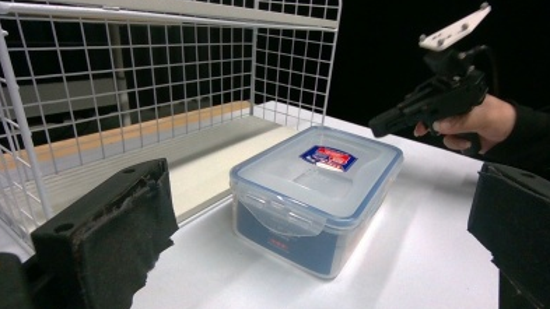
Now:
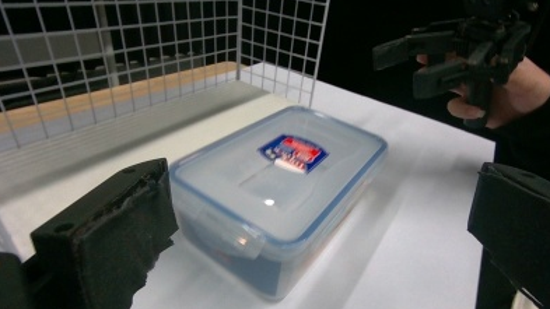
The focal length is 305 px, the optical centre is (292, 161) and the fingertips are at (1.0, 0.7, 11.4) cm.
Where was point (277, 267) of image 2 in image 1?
[333, 244]
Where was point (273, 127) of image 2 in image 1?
[305, 141]
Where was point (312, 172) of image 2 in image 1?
[349, 171]
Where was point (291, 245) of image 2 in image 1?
[347, 221]
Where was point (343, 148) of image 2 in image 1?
[367, 155]
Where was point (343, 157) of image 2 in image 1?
[369, 160]
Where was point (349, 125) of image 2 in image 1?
[367, 138]
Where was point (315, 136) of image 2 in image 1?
[342, 146]
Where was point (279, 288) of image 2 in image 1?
[333, 267]
